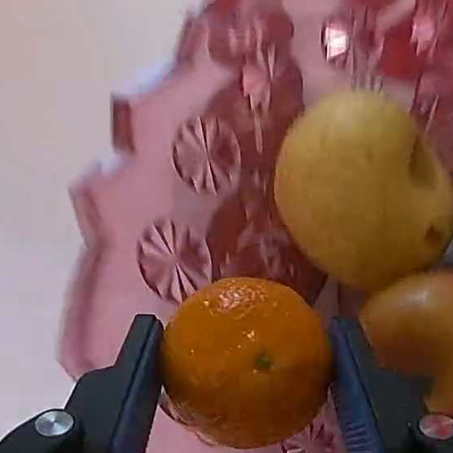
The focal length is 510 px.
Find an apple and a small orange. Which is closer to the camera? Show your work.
Apple: pixel (443, 326), depth ≈ 13.1 cm
Small orange: pixel (247, 351), depth ≈ 9.5 cm
Compare the depths: 9.5 < 13.1
Answer: small orange
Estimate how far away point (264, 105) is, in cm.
20.2
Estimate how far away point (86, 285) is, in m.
0.15
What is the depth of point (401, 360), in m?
0.14
